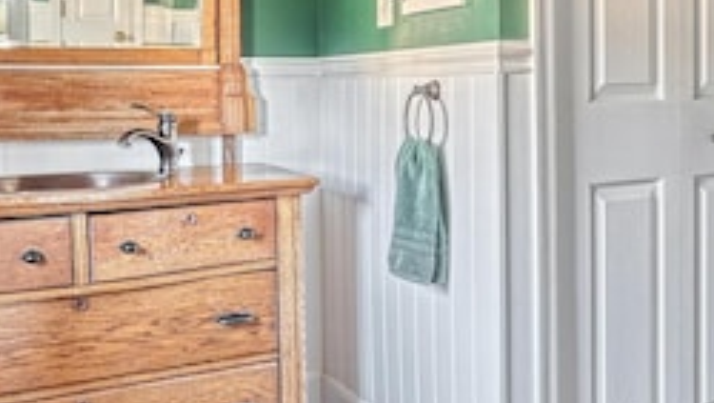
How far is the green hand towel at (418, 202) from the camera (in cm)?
207.2
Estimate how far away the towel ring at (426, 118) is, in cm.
210.5
